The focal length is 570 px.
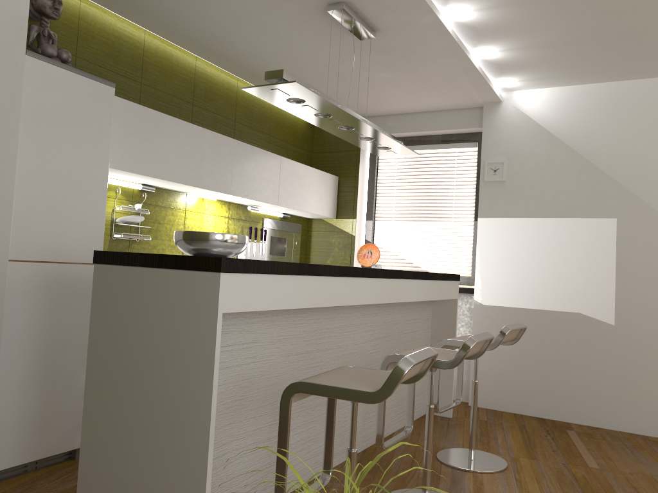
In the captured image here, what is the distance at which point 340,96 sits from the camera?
5118 millimetres

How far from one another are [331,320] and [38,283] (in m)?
1.51

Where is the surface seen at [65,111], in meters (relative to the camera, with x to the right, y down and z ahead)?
(-1.36, -0.70, 2.94)

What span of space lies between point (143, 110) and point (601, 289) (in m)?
3.66

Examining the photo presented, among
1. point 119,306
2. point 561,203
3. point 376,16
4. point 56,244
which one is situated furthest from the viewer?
point 561,203

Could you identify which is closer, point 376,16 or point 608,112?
point 376,16

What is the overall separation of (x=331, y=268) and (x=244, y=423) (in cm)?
80

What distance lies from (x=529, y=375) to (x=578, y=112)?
2213 millimetres

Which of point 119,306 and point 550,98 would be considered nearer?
point 119,306

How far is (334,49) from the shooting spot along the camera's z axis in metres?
4.02

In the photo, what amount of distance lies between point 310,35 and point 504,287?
2.63 meters

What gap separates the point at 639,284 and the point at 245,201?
3.17 meters

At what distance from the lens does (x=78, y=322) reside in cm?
305

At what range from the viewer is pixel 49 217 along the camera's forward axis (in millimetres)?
2879

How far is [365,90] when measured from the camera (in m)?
4.89

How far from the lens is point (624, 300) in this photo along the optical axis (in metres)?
4.44

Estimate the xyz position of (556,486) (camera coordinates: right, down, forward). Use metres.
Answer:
(1.25, 1.32, 3.12)

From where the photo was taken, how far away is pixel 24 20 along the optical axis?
2.73 m

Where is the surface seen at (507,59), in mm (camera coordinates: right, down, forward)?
(1332, -1394, 4242)

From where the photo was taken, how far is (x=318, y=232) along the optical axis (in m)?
5.93

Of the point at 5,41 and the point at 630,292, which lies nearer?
the point at 5,41

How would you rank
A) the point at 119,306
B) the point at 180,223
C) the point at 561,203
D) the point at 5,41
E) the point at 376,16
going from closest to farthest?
the point at 119,306
the point at 5,41
the point at 376,16
the point at 180,223
the point at 561,203

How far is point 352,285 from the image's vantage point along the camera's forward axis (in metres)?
2.88
